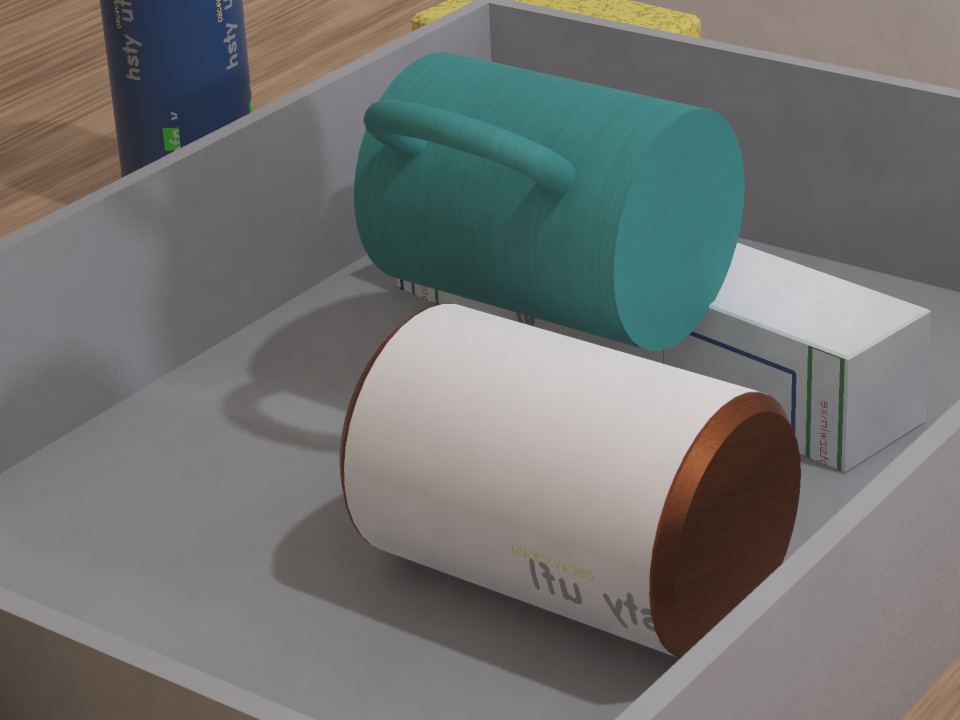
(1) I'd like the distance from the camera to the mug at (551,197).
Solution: 699 millimeters.
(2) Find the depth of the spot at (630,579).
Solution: 612 millimeters.
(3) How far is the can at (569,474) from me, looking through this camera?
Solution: 620 millimeters.
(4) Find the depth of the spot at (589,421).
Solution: 623 millimeters.
